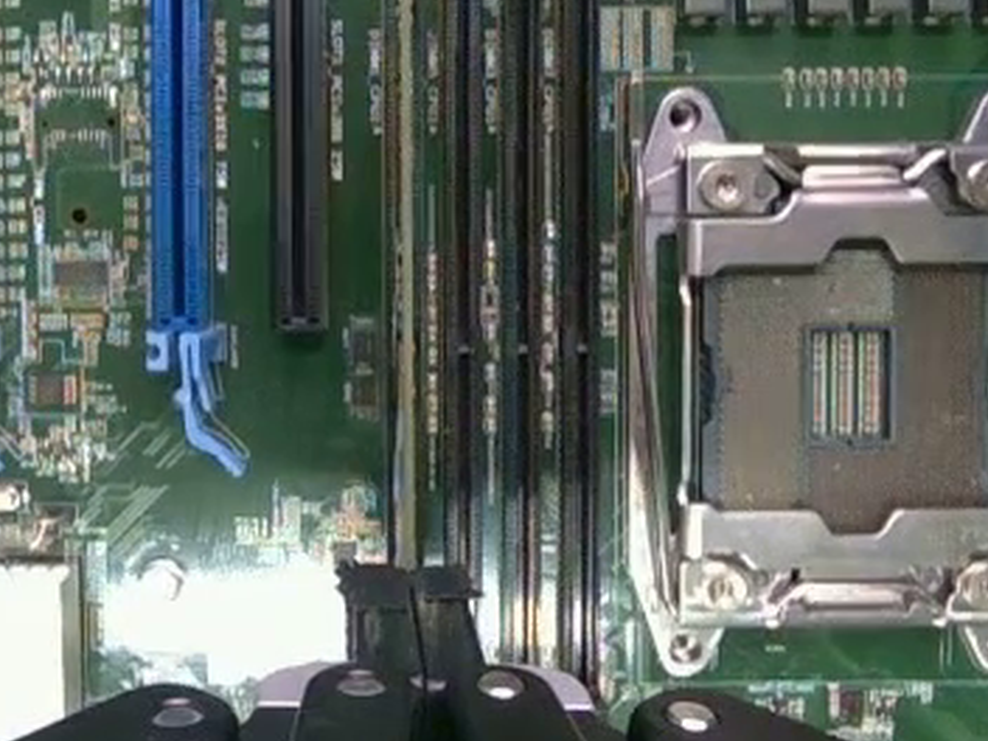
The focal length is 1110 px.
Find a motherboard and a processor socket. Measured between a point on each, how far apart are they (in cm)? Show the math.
Motherboard: pixel (543, 79), depth ~ 19.4 cm
Processor socket: pixel (854, 425), depth ~ 19.3 cm
Difference across the image ~ 8.2 cm
Depth difference = 19.4 - 19.3 = 0.1 cm
Distance = sqrt(difference across the image**2 + depth difference**2) = sqrt(8.2**2 + 0.1**2) = 8.2 cm
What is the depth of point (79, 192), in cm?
19.8
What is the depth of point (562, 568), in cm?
19.6
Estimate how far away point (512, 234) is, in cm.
19.5
